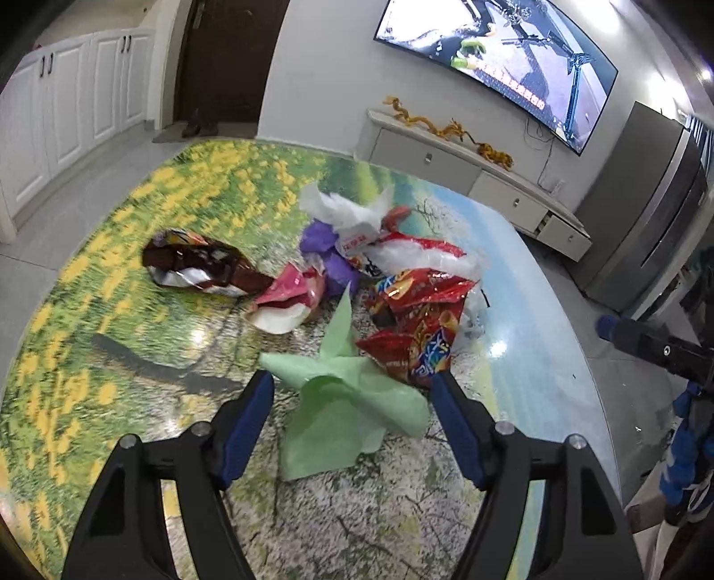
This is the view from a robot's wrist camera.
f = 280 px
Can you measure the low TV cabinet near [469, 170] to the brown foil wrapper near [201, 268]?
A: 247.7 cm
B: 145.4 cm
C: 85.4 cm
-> B
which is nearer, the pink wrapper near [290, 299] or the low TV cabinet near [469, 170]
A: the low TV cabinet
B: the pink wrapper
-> B
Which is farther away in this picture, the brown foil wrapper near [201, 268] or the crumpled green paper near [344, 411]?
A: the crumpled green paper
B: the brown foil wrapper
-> B
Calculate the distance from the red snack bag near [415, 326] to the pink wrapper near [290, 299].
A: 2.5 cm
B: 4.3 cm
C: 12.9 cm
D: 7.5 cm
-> D
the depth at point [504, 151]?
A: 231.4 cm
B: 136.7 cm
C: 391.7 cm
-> B
